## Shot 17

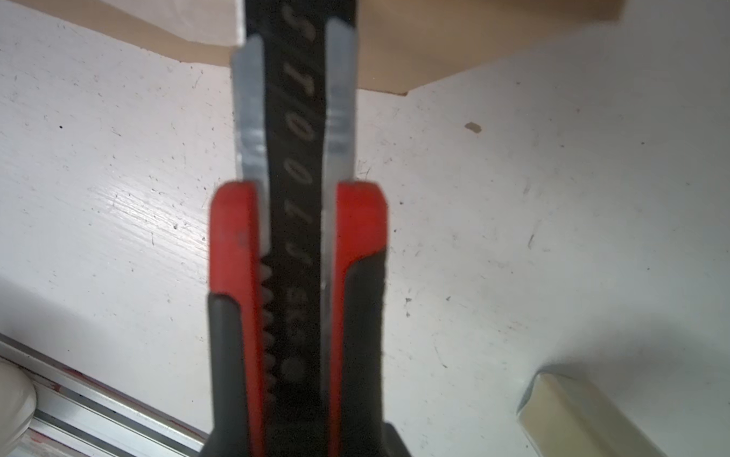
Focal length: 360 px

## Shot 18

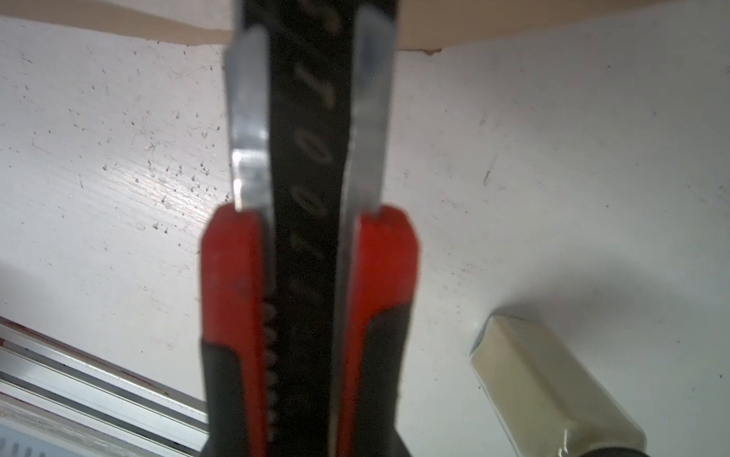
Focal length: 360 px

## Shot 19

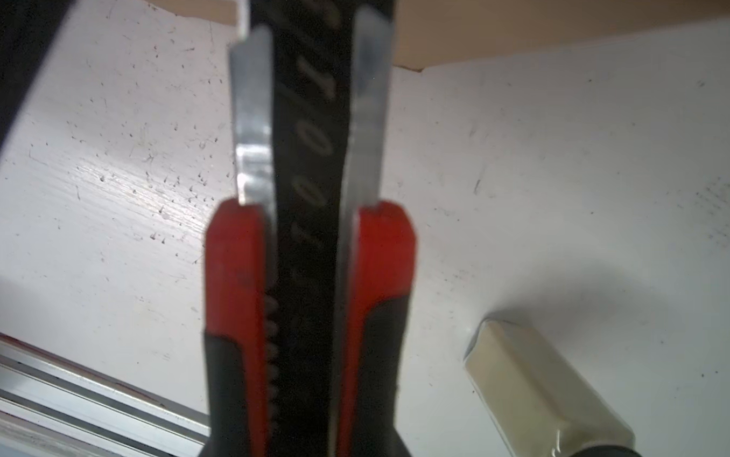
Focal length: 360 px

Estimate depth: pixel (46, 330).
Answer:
8.5in
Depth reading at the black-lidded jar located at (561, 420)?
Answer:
7.4in
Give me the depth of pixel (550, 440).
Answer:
7.4in
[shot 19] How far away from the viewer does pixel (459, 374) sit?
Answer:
10.8in
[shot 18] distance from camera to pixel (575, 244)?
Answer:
9.6in
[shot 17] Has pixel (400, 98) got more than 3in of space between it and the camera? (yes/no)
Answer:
yes
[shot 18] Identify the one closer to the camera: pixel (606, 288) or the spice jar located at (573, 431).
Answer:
the spice jar located at (573, 431)
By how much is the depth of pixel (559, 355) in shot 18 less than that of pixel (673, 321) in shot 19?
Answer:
2.3in
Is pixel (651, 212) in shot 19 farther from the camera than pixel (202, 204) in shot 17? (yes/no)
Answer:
yes
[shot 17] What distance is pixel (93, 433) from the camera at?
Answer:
9.8in
